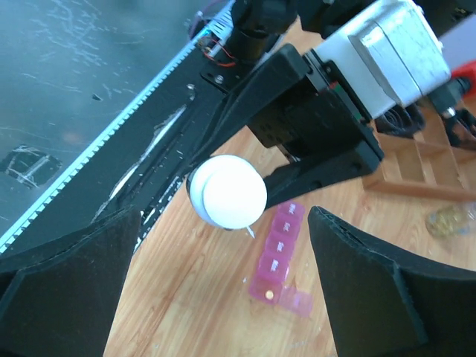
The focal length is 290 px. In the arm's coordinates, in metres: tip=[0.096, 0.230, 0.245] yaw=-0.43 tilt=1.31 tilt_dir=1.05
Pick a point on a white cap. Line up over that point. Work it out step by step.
White cap: at (228, 196)
Going straight down, the gripper lands at: (170, 268)
Gap right in the image ~ 0.007 m
Gap up in the image ~ 0.016 m
Image right, in the arm's axes = (cos(yaw), sin(yaw)) = (cos(-0.43), sin(-0.43)) = (0.909, -0.417)
Image up, in the arm's axes = (-sin(yaw), cos(yaw)) = (0.417, 0.909)
Move = gap right * image right + gap up * image up = 0.007 * (0.909, -0.417) + 0.016 * (0.417, 0.909) = (0.013, 0.012) m
New position = tip + move = (0.096, 0.230) + (0.013, 0.012) = (0.109, 0.242) m
Length of the move = sqrt(0.013**2 + 0.012**2) = 0.018 m
Already lined up (within 0.02 m)? 0.018 < 0.02, so yes
